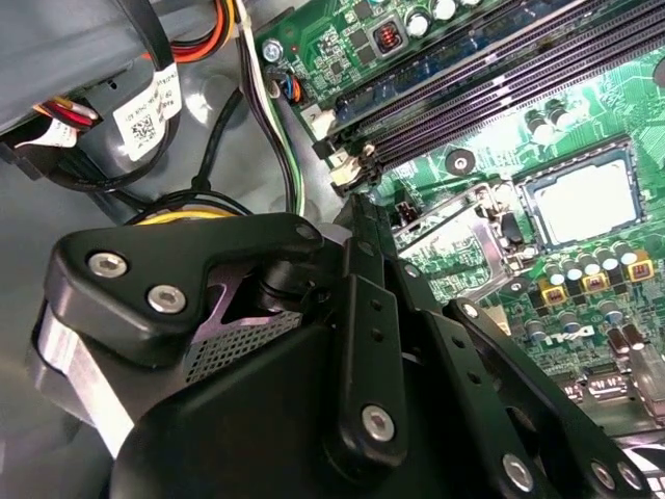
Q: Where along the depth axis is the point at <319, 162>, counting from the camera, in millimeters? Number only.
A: 187
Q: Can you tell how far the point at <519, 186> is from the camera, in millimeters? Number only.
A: 169
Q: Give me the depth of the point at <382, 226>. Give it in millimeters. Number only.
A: 150
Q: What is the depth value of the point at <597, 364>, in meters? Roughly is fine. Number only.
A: 0.23
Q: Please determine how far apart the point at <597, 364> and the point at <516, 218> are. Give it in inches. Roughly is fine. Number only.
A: 5
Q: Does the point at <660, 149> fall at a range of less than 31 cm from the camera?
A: yep
